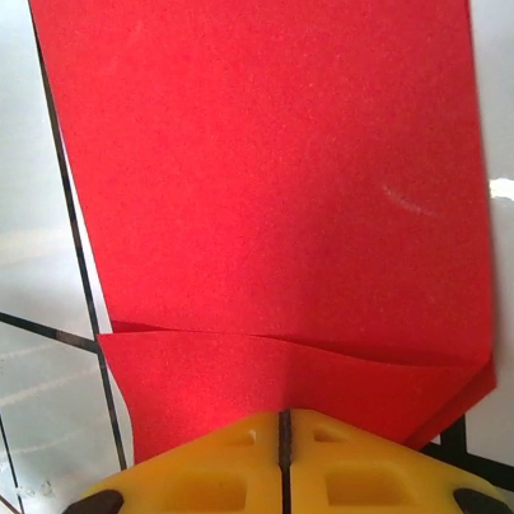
how far from the red paper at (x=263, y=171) are the gripper tips right now
Give it in centimeters. Tell me briefly.
Answer:
Distance from the fingertips to the red paper: 4.9 centimetres.
